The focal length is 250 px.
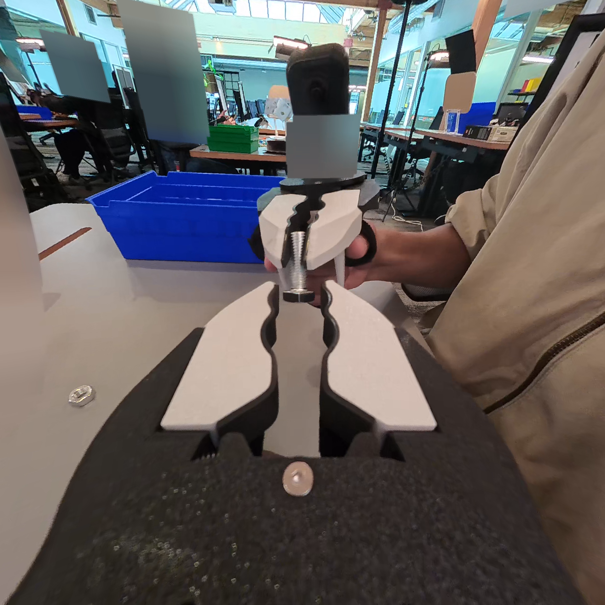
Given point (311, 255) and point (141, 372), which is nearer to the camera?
point (311, 255)

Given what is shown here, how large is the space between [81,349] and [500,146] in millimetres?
2168

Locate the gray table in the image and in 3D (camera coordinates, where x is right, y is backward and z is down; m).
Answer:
(108, 314), at (-0.250, -0.326, 0.015)

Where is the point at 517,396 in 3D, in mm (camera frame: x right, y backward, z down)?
(216, -255, 94)

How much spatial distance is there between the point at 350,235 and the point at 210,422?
12.1cm

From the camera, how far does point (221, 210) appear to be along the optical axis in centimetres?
37.3

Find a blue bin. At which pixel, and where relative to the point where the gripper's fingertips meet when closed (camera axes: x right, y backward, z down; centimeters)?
[183, 216], offset (-17.7, -23.6, -12.0)

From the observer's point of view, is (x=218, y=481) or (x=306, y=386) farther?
(x=306, y=386)

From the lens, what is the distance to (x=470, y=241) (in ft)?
1.17

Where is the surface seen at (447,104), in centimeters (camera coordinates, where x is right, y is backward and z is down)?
(115.4, -202.4, -157.9)

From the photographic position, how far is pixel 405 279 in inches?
14.06

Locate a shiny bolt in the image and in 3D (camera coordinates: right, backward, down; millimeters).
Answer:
(297, 262), at (-3, -134, -21)

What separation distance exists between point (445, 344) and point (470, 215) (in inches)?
7.53

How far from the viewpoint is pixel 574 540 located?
193mm

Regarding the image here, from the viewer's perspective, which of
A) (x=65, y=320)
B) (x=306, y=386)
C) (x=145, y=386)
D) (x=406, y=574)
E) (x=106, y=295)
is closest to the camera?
(x=406, y=574)

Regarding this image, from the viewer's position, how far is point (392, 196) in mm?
3310

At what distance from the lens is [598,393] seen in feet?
0.64

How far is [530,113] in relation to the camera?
2.048 feet

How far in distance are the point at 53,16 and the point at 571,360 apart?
8.70 metres

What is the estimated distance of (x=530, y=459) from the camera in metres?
0.23

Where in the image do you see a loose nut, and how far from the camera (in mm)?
(82, 395), 234 mm
